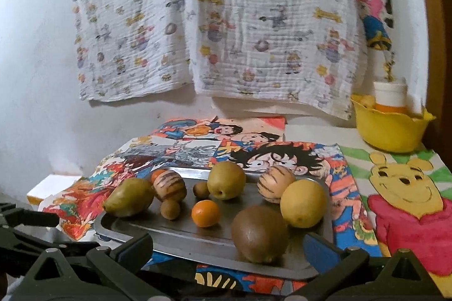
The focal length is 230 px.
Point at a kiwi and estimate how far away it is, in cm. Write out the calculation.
Position in the image: (259, 228)
Opposite edges: (231, 234), (288, 234)
Apparent size = 288 - 231 = 57 px
Real size: about 5.7 cm
Depth = focal length * real size / apparent size = 230 * 5.7 / 57 = 23.0 cm
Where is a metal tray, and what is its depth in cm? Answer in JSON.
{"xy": [179, 238], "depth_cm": 27.9}
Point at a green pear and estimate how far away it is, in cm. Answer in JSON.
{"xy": [132, 197], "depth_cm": 29.6}
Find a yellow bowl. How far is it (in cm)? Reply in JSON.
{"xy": [397, 133], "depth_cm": 38.1}
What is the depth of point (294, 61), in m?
0.528
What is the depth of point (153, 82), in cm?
65.7
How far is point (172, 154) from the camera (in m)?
0.510
